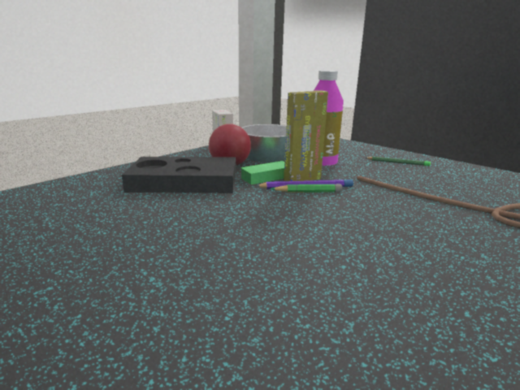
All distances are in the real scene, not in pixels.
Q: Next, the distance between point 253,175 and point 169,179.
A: about 114 mm
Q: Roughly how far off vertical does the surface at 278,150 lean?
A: about 11°
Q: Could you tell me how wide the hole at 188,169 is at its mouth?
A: about 33 mm
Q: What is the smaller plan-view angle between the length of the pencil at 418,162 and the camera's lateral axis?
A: about 17°
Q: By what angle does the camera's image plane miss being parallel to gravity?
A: about 22°
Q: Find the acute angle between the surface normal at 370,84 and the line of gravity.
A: about 90°
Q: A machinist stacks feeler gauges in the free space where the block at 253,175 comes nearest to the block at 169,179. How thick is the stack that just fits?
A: about 9 mm
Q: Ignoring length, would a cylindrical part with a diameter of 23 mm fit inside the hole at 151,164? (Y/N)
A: Y
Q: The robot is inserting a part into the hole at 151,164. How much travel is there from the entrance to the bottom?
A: about 9 mm
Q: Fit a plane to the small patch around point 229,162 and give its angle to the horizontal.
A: about 0°
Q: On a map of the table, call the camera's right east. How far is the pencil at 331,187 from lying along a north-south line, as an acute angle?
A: about 85°
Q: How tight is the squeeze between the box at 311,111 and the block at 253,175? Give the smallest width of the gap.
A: about 13 mm
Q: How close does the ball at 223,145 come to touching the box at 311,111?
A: about 77 mm
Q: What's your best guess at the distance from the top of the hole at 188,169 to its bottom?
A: about 4 mm
